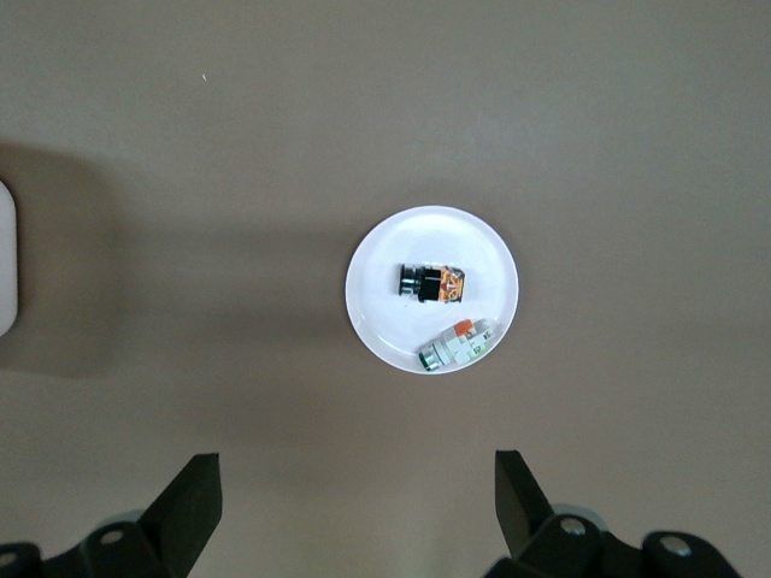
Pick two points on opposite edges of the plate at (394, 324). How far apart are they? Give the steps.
Actual size ≈ 18.4 cm
Opposite edges: (346, 290), (517, 290)
Size in the image = 517 − 346 = 171 px
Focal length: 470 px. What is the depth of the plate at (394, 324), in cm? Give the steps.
Depth = focal length × actual size / size in the image = 470 × 18.4 / 171 = 50.6 cm
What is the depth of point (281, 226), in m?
0.504
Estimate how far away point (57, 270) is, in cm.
52.0
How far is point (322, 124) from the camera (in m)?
0.480
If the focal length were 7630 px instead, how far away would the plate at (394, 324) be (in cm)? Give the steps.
Depth = focal length × actual size / size in the image = 7630 × 18.4 / 171 = 821.0 cm
